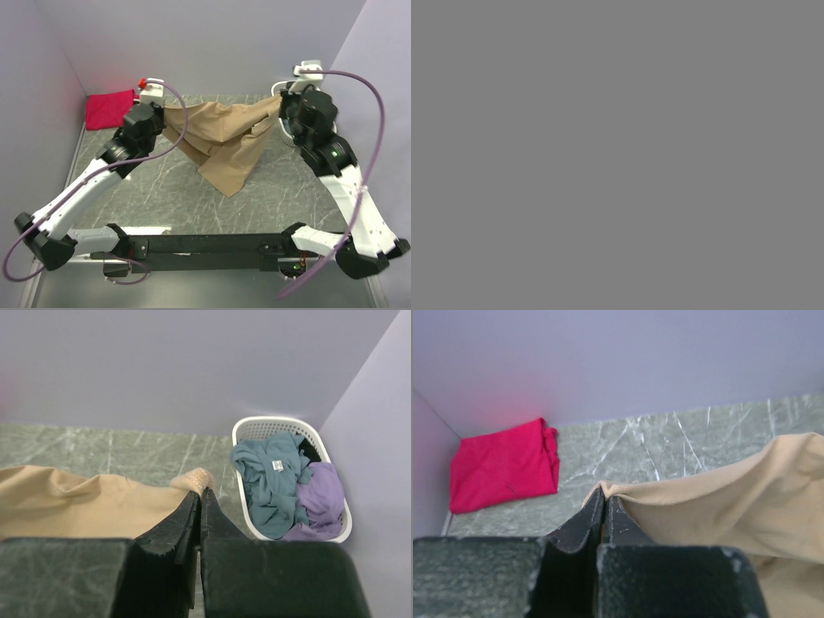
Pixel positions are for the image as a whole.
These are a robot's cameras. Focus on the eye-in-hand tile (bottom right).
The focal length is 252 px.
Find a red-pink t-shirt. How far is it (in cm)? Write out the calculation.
Pixel: (503, 467)
Edge pixels: (449, 477), (557, 453)
Size in the image = sqrt((557 - 449)**2 + (477 - 453)**2) = 111 px
Actual size ~ 25.2 cm
Depth = focal length * actual size / size in the image = 252 * 25.2 / 111 = 57.2 cm
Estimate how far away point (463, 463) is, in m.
0.60
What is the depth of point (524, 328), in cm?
45.9
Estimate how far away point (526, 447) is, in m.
0.60
